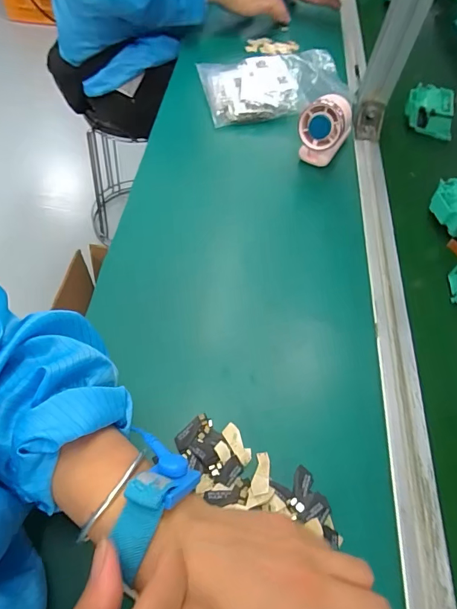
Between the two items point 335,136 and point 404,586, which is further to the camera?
point 335,136

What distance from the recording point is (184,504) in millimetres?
211

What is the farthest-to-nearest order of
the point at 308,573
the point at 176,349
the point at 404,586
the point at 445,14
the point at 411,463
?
the point at 445,14 → the point at 176,349 → the point at 411,463 → the point at 404,586 → the point at 308,573

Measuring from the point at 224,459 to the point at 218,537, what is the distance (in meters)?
0.14

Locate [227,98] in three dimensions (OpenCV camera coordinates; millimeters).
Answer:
(-3, -313, 634)

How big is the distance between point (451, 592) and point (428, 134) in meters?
0.63

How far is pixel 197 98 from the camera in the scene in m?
0.65

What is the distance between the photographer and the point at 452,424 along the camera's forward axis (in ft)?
1.35

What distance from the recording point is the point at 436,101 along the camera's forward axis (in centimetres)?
67.2

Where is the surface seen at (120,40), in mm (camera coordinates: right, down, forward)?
(-224, -539, 849)

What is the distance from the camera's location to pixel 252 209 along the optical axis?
58.4 cm

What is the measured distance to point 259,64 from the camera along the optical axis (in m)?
0.66

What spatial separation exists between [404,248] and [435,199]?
0.07 metres

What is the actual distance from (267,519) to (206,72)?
669mm

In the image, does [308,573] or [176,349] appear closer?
[308,573]

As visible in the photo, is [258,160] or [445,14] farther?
[445,14]

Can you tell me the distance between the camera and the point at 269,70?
2.145 feet

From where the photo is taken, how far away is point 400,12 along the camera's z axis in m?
0.56

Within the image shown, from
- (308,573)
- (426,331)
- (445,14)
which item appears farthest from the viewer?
(445,14)

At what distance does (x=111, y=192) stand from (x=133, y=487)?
1.47m

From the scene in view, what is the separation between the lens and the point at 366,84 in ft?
2.05

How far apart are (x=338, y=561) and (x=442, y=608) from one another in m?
0.15

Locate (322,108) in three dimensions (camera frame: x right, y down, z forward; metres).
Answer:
(0.115, -0.242, 0.524)
